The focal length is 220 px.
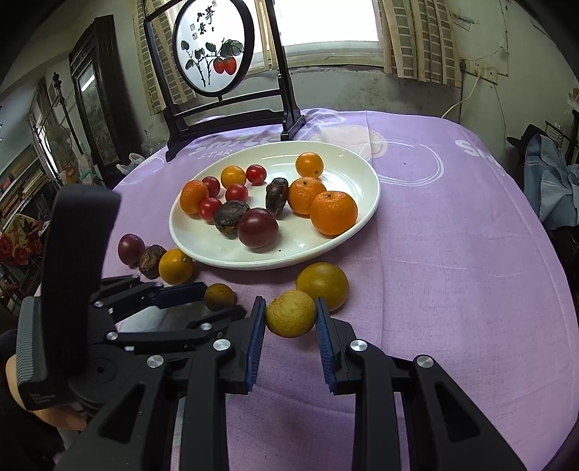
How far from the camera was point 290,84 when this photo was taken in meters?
0.390

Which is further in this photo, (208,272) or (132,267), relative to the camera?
(132,267)

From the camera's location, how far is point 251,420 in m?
0.120

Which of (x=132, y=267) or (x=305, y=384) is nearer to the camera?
(x=305, y=384)

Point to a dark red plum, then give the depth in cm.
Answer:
(130,249), 23.4 cm

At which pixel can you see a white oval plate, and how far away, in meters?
[347, 170], 0.284 meters

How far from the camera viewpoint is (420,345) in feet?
0.437

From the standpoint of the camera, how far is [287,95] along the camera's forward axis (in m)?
0.387

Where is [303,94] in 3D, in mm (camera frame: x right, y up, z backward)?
(60, 740, -903)

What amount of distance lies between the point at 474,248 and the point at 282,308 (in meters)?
0.208

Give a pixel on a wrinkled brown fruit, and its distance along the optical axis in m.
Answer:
(152, 261), 0.221 m

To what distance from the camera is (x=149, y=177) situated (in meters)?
0.433

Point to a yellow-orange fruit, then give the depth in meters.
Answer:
(323, 286), 0.156 meters

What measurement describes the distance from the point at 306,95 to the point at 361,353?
44.70 inches

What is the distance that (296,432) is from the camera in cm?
11.0

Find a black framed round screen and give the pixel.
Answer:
(214, 54)

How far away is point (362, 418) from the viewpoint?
0.045 m

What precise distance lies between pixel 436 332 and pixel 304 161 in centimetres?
24.5

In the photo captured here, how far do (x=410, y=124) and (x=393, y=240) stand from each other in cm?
36.5

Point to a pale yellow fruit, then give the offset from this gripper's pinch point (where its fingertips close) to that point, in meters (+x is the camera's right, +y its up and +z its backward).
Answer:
(290, 318), offset (-0.001, 0.001, 0.022)

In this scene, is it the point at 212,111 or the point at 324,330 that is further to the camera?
the point at 212,111

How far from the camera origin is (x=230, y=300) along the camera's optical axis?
0.585 feet

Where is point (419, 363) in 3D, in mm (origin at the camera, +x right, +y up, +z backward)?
(47, -42, -63)
